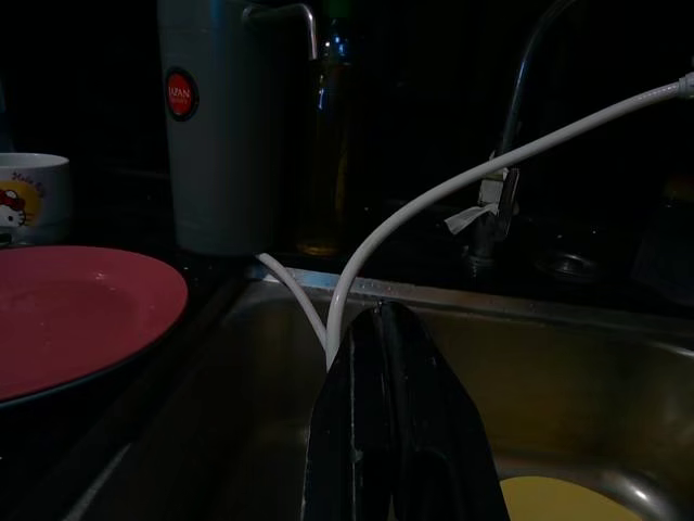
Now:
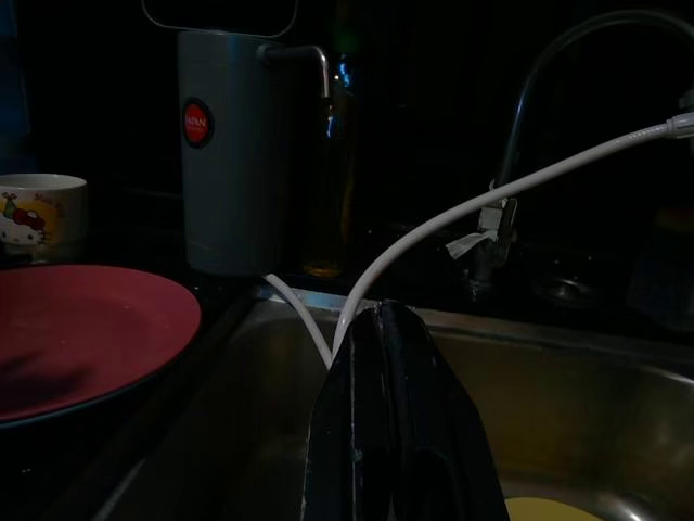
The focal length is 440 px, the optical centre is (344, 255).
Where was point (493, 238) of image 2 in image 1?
[494, 211]
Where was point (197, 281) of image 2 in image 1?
[187, 261]
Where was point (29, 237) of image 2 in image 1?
[9, 218]
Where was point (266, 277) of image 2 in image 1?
[259, 256]
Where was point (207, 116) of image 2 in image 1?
[191, 87]
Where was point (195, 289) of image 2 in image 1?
[184, 269]
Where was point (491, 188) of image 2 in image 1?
[491, 158]
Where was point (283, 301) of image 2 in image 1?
[277, 281]
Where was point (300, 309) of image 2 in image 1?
[295, 289]
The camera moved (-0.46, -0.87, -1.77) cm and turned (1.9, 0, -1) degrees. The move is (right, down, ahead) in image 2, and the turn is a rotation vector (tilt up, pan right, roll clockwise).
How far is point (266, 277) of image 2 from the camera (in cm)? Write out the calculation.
Match in image 1: (259, 256)
Lens distortion: small
Without the rotation = (259, 256) rotated by (-1.9, 0, 1) degrees = (259, 269)
Shift in y = 269 - 277 = -8 px, too small to triangulate
Depth ≈ 49.7 cm
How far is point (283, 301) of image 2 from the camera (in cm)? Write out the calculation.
Match in image 1: (277, 281)
Lens distortion: small
Without the rotation = (277, 281) rotated by (-1.9, 0, 1) degrees = (276, 294)
Shift in x = 276 - 283 = -7 px, too small to triangulate
Depth ≈ 49.5 cm
